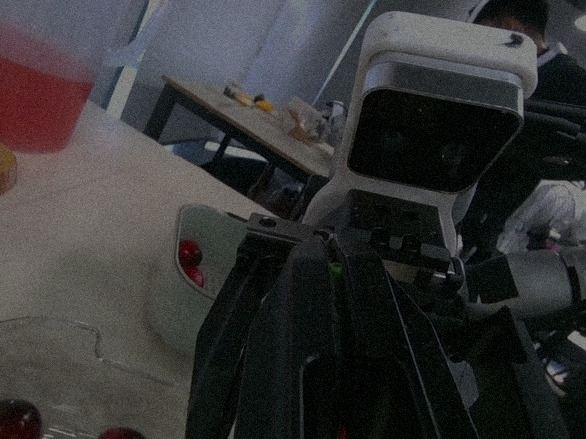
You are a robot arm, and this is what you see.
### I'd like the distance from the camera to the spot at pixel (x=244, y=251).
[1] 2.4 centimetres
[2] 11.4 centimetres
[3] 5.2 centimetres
[2] 11.4 centimetres

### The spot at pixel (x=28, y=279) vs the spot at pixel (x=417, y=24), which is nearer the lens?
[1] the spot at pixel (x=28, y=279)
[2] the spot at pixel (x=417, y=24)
[2] the spot at pixel (x=417, y=24)

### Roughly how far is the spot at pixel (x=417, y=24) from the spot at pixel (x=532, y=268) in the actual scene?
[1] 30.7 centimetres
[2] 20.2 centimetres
[1] 30.7 centimetres

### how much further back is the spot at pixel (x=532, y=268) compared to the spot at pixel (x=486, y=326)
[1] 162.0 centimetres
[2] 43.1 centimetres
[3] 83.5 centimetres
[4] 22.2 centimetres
[4] 22.2 centimetres

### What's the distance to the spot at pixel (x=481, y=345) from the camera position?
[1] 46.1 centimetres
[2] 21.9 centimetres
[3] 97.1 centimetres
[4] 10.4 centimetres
[4] 10.4 centimetres

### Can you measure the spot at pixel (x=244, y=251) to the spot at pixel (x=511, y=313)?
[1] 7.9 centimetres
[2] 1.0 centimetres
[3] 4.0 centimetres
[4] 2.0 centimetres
[1] 7.9 centimetres

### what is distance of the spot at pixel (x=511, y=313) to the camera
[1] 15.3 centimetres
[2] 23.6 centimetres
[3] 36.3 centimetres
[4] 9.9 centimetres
[4] 9.9 centimetres

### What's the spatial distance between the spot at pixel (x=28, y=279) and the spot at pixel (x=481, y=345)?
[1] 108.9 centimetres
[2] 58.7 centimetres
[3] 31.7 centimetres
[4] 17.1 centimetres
[3] 31.7 centimetres

